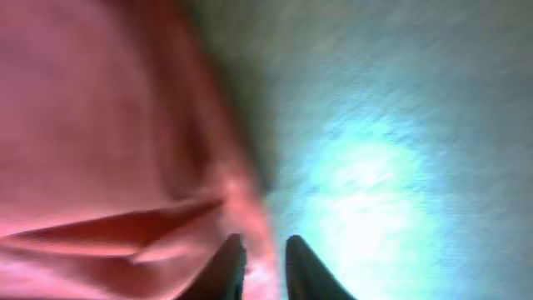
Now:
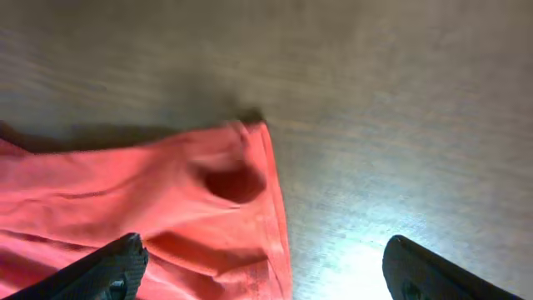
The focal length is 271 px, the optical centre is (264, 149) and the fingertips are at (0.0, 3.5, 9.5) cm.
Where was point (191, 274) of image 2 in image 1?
[95, 261]
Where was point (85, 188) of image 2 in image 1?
out of view
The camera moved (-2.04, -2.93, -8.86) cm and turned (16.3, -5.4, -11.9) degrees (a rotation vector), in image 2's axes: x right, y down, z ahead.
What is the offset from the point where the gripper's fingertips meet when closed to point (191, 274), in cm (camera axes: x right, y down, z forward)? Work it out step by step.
Same point in image 1: (95, 261)
Lens distortion: small
Without the rotation = (95, 261) rotated by (-16.3, 5.4, 11.9) degrees = (77, 313)
Shift in x = 77 - 191 = -114 px
Pixels from centre = 77 - 264 = -187 px
Depth = (focal length * move right - pixels from centre * move ahead) / shift = (271 * (-2.04) - (-187) * (-8.86)) / (-114) = (-552.84 - 1656.82) / (-114) = -2209.66 / (-114) = 19.4 cm
Right of the camera: about -5.2 cm
Down from the camera: about 9.1 cm
Offset = (right, down, depth) - fingertips = (-5.2, 9.1, 19.4) - (0.0, 3.5, 9.5) = (-5.2, 5.6, 9.9) cm
Between the fingers? no
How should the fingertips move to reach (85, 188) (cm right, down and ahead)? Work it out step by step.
Same point in image 1: out of view, so can't triangulate
Depth: about 18.5 cm
Right of the camera = (x - centre x) * depth / focal length = (85 - 264) * 18.5 / 271 = -12.2 cm
Down from the camera = (y - centre y) * depth / focal length = (188 - 149) * 18.5 / 271 = 2.7 cm
Offset = (right, down, depth) - fingertips = (-12.2, 2.7, 18.5) - (0.0, 3.5, 9.5) = (-12.2, -0.8, 9.0) cm
Between the fingers? no
